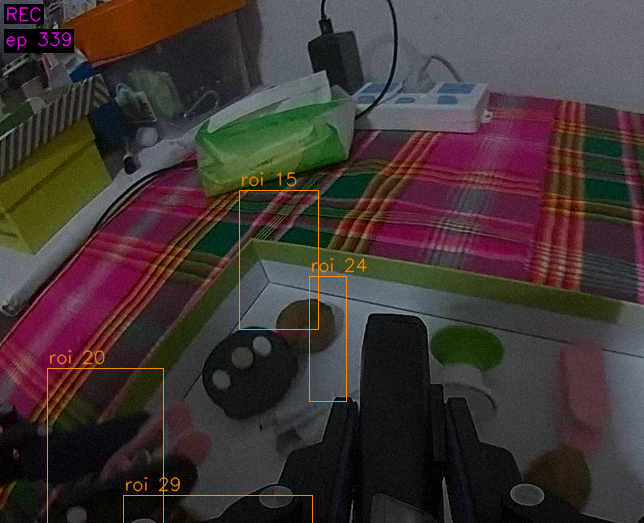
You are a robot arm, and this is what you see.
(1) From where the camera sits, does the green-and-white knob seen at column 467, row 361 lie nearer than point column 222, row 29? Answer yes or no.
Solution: yes
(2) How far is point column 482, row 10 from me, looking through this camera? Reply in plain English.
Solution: 16.5 inches from the camera.
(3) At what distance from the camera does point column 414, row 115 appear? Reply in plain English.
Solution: 15.5 inches, roughly.
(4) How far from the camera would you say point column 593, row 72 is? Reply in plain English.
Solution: I'd estimate 15.2 inches.
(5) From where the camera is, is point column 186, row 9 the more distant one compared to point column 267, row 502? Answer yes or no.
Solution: yes
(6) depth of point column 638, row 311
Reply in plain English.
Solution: The camera is 6.1 inches from point column 638, row 311.
